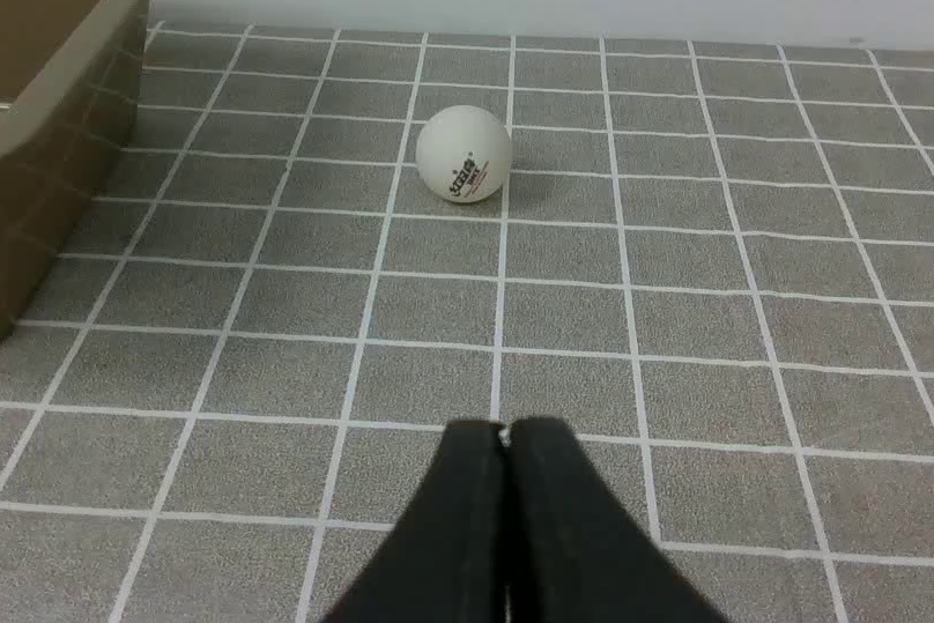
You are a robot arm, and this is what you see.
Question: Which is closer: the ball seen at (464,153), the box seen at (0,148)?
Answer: box

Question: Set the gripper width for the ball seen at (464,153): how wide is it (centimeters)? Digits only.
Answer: 4.3

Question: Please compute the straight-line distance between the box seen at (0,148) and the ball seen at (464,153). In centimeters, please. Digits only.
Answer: 18.9

